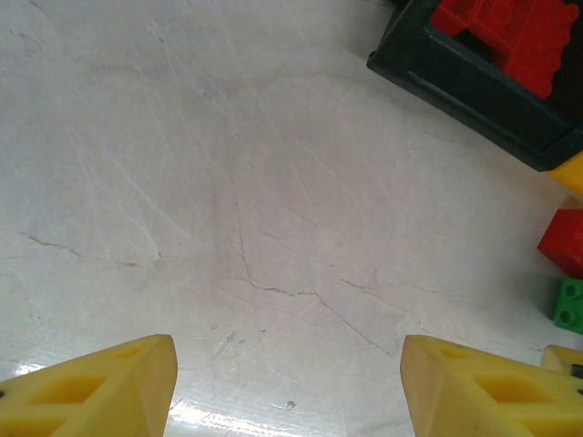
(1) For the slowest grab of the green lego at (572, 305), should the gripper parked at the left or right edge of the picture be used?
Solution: Left.
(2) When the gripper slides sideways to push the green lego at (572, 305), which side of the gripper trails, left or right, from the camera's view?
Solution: Left.
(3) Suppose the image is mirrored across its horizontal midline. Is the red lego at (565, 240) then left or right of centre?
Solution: Right.
